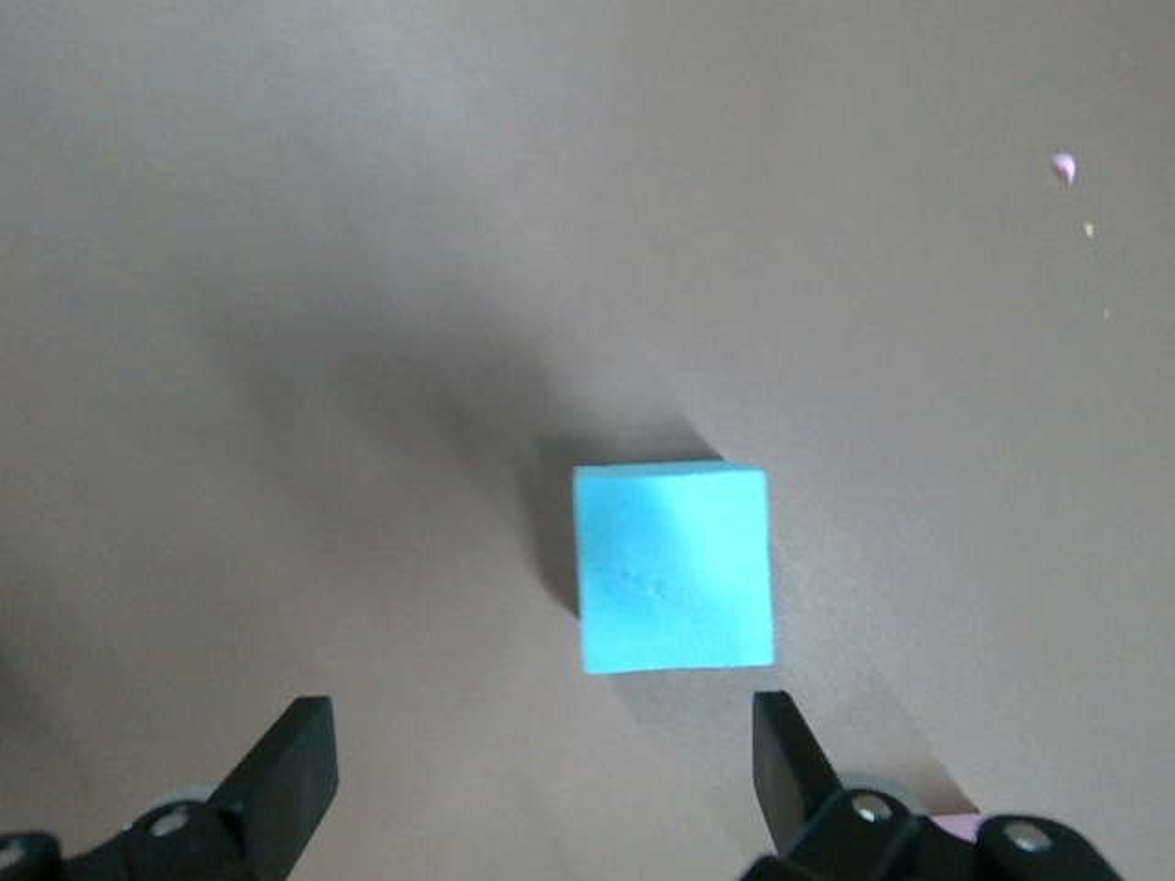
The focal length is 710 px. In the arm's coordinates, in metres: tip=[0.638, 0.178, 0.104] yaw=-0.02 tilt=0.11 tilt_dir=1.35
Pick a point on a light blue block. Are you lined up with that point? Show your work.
Light blue block: at (671, 536)
Where the gripper would land: (554, 599)
Offset right in the picture ≈ 0.035 m
Offset up in the picture ≈ 0.032 m
Picture right, in the arm's axes = (cos(yaw), sin(yaw)) = (cos(-0.02), sin(-0.02)) = (1.000, -0.020)
Picture up, in the arm's axes = (-sin(yaw), cos(yaw)) = (0.020, 1.000)
Move = offset right × picture right + offset up × picture up = 0.035 × (1.000, -0.020) + 0.032 × (0.020, 1.000) = (0.036, 0.031) m
New position = tip + move = (0.638, 0.178) + (0.036, 0.031) = (0.674, 0.209) m
Distance to move = √(0.036² + 0.031²) = 0.048 m
Lined up (within 0.02 m)? 0.048 ≥ 0.02, so no
